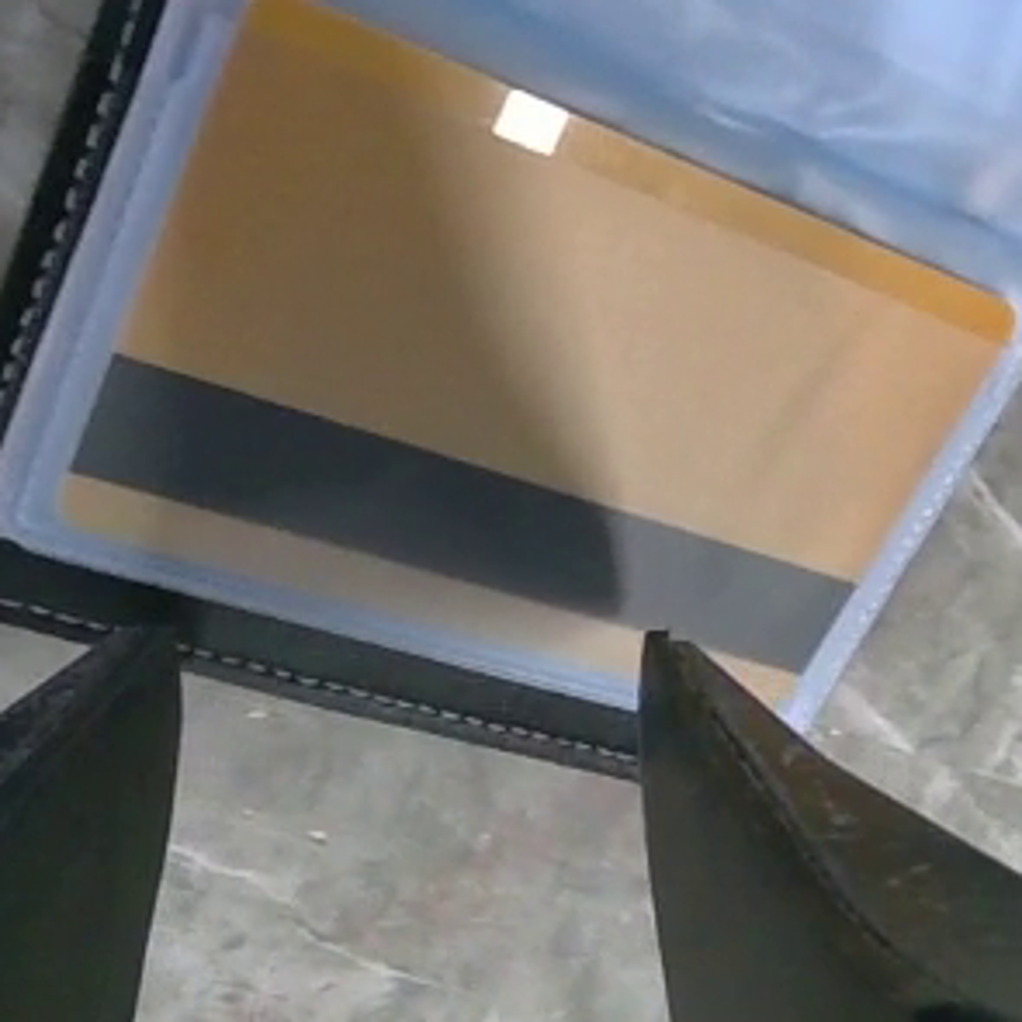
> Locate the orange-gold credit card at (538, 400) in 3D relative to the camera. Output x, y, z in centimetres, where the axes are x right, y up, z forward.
(0.7, 0.9, 14.7)
